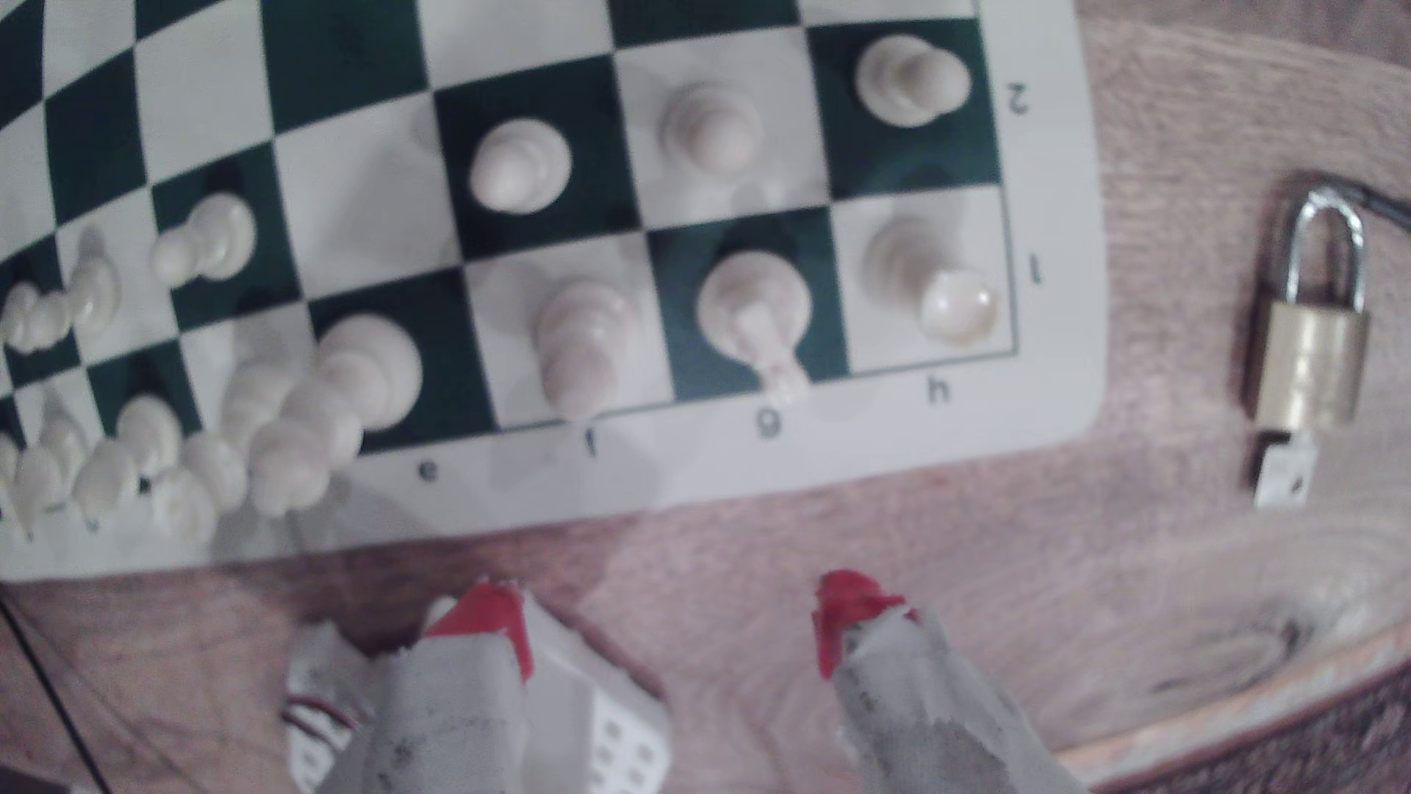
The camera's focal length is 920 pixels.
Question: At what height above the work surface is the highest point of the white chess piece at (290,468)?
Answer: 6.3 cm

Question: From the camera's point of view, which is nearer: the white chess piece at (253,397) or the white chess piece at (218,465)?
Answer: the white chess piece at (218,465)

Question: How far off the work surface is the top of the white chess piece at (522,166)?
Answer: 3.2 cm

